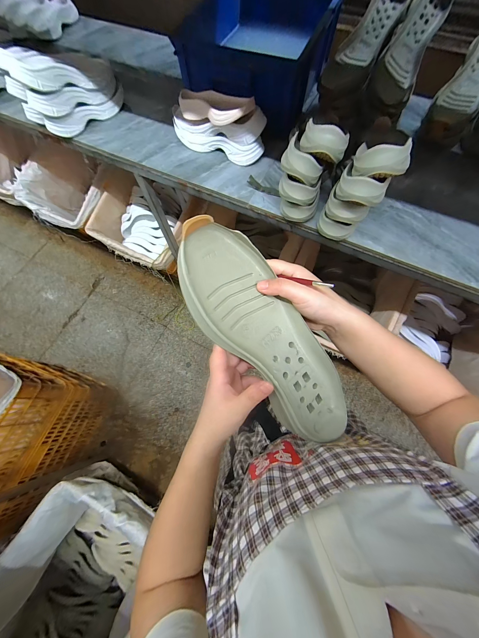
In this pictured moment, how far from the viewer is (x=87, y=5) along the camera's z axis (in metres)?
0.980

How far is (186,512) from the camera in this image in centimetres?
27.0

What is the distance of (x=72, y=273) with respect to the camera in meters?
1.706

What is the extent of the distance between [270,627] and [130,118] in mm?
1112

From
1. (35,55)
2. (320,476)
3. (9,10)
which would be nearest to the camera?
(320,476)

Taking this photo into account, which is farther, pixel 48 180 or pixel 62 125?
pixel 48 180

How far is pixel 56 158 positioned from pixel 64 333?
3.571ft

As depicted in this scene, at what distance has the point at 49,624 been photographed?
33.50 inches

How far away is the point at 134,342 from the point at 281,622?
1.497 m

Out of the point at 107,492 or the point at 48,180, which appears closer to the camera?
the point at 107,492

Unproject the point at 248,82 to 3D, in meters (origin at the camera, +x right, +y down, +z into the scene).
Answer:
(0.022, -0.605, 0.571)

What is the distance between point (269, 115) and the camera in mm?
612

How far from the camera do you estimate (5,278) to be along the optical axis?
1717 millimetres

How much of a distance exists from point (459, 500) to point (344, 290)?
3.427 feet

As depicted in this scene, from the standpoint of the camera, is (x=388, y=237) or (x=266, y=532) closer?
(x=266, y=532)

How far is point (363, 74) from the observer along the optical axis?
0.638 meters

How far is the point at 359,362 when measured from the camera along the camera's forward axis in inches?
11.91

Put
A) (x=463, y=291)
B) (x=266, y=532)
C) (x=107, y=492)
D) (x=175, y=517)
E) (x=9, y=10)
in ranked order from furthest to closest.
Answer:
(x=9, y=10), (x=107, y=492), (x=463, y=291), (x=175, y=517), (x=266, y=532)

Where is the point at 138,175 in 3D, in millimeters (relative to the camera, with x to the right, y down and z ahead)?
(-320, -455, 709)

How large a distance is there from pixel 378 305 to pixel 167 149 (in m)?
1.080

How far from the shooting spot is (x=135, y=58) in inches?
34.57

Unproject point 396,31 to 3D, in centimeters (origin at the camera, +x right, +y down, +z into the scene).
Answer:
(42.9, -78.7, 60.9)

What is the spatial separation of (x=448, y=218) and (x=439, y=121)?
268mm
